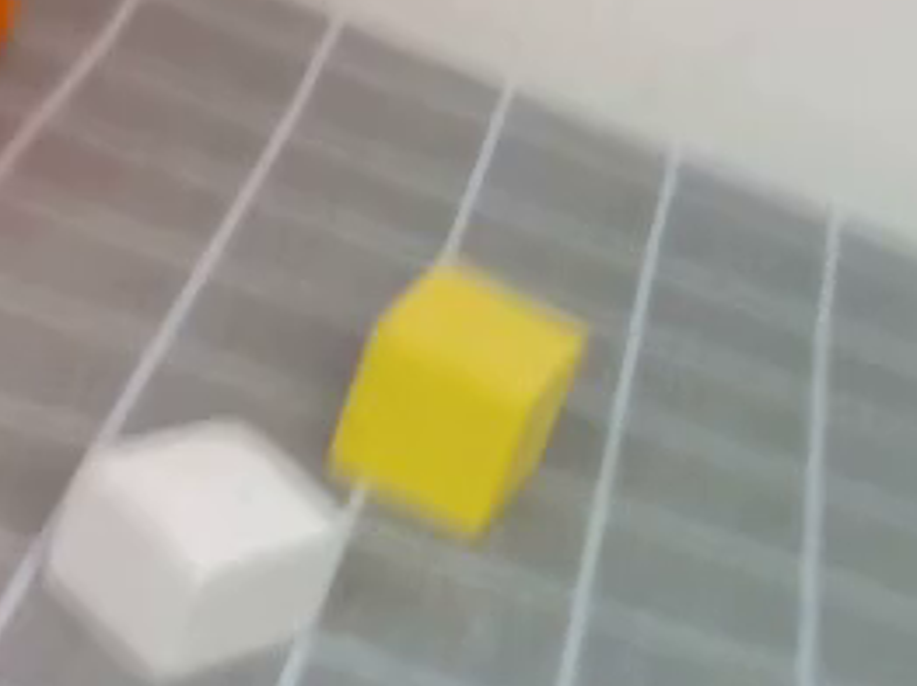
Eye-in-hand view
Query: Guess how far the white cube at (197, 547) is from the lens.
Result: 359 mm.
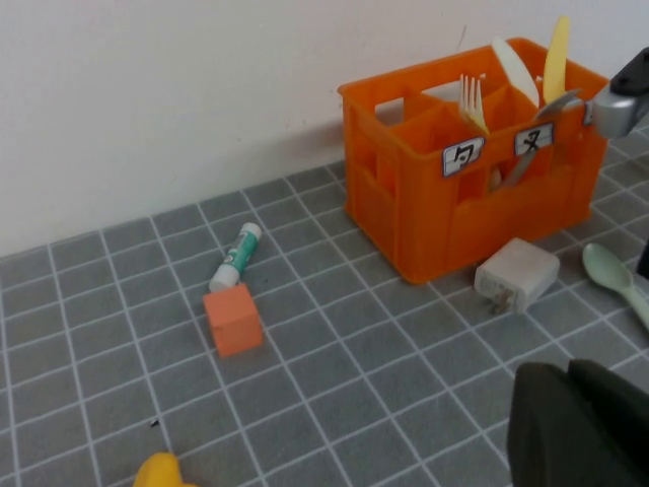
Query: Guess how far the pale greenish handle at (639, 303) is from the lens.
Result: 483 mm.
